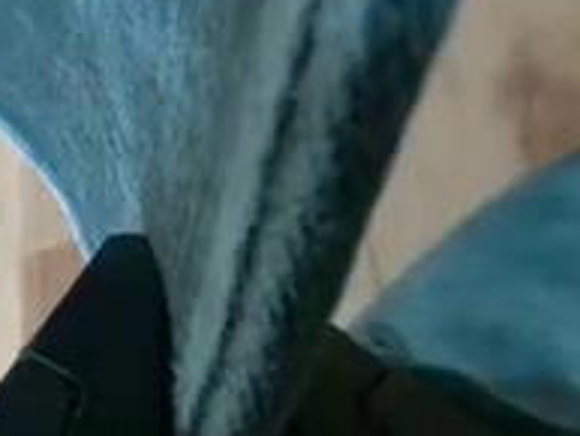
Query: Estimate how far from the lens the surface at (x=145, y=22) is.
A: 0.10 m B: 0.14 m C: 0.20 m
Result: A
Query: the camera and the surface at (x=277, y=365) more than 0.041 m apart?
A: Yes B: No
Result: A
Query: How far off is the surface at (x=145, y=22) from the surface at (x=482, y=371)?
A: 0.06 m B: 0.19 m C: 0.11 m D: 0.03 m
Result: C
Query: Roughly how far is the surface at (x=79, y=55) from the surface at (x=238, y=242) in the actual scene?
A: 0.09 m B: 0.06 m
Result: B
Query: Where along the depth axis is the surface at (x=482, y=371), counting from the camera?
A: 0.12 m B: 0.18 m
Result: B
